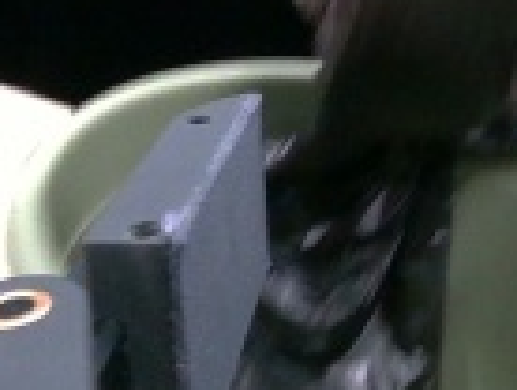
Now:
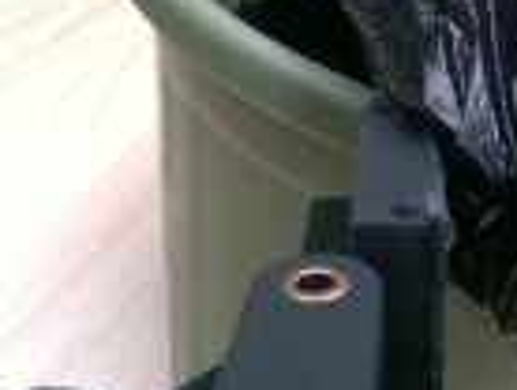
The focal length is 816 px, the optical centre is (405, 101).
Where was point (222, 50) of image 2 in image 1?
hidden
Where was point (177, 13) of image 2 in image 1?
hidden
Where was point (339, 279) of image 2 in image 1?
on the gripper
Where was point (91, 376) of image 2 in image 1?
out of view
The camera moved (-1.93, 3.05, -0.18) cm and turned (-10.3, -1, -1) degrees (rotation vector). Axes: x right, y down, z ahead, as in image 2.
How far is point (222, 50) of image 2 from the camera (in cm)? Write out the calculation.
In image 1: hidden, so can't triangulate
Depth: about 15.4 cm
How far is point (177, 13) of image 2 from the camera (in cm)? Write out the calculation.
In image 1: hidden, so can't triangulate
Depth: about 16.2 cm
